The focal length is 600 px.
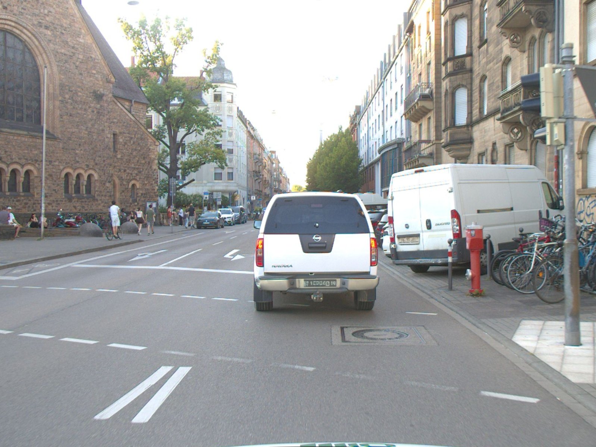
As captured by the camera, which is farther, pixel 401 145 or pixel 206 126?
pixel 206 126

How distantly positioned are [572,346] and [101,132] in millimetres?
42729

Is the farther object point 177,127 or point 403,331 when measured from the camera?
point 177,127

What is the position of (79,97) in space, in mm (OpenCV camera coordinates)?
(-15452, -8540, 42994)

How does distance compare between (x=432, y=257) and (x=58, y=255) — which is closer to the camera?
(x=432, y=257)

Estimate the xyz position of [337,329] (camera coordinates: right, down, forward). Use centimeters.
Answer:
(50, 130, 771)

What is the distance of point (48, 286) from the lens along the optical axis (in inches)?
505

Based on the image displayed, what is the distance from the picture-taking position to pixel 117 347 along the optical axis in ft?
22.2

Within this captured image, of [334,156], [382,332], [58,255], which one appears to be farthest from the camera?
[334,156]

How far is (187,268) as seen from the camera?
15954 millimetres

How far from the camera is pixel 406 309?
30.1 ft

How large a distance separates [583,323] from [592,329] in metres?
0.62

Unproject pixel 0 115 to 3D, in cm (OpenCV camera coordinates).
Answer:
(-1854, -643, 3805)

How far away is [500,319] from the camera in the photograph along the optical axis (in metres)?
8.17

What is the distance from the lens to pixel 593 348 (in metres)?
6.38

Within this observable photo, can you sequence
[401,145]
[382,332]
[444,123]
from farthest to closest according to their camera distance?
[401,145], [444,123], [382,332]

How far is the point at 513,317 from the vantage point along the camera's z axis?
8.21m

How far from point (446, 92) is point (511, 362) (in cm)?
2962

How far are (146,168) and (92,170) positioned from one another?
24.0 ft

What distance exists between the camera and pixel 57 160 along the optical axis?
4109 centimetres

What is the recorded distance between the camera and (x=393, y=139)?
5653 centimetres

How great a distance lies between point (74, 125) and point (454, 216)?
35634 mm

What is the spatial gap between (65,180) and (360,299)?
36.7m
